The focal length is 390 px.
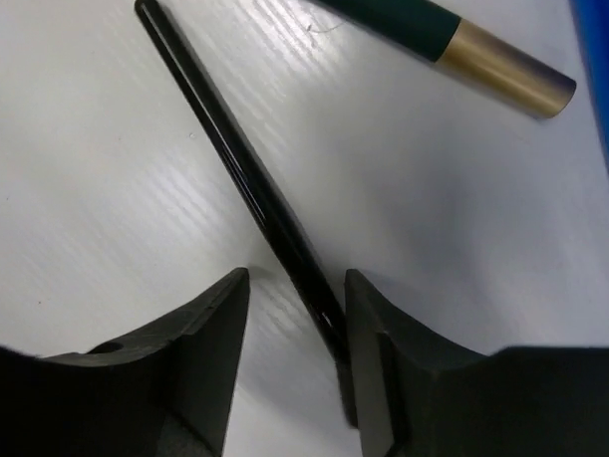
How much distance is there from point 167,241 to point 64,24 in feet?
0.261

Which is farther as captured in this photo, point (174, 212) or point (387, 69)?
point (174, 212)

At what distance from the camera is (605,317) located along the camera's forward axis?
0.141 metres

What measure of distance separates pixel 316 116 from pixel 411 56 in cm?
3.4

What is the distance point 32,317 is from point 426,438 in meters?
0.180

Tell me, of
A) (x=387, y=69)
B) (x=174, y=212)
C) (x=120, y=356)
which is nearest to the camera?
(x=120, y=356)

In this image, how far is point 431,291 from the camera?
14.5cm

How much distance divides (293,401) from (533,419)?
0.154 meters

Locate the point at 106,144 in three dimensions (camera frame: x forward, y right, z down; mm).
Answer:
(139, -71, -30)

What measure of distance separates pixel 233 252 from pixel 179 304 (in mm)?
34

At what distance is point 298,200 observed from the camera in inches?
5.45

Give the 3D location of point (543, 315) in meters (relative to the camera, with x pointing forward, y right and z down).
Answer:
(0.143, 0.089, 0.032)

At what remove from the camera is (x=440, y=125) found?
4.91 inches

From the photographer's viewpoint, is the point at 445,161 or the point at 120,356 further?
the point at 445,161

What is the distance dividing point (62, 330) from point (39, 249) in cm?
3.8

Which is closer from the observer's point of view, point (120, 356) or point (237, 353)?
point (120, 356)

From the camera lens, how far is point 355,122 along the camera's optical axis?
0.127 m

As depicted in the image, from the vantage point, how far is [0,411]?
0.036m

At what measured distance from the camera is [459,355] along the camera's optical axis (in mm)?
70

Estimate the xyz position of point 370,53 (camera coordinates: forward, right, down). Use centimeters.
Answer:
(12.0, 2.0, -5.4)

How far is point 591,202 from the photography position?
0.128 metres

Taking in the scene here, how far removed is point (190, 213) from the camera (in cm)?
14.5

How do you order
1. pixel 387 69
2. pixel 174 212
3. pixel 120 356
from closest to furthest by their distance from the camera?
pixel 120 356
pixel 387 69
pixel 174 212
